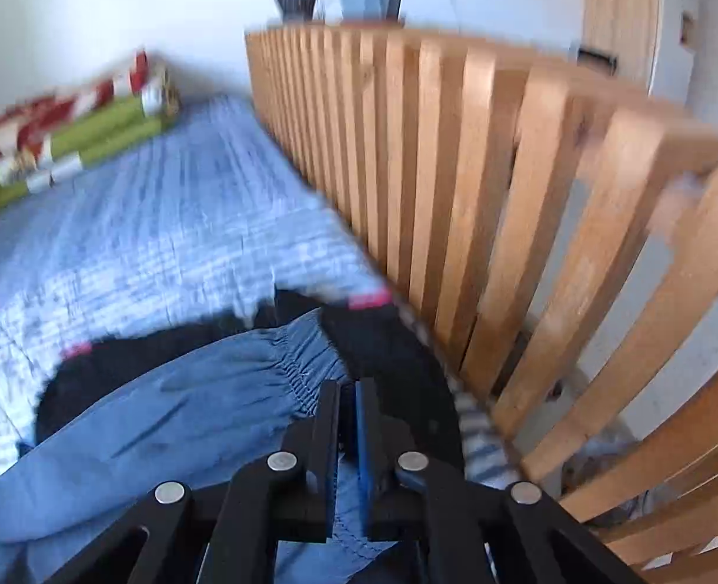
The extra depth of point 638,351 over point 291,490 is 7 cm.
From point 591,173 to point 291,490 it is 19 cm.
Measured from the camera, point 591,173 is 15 cm away.
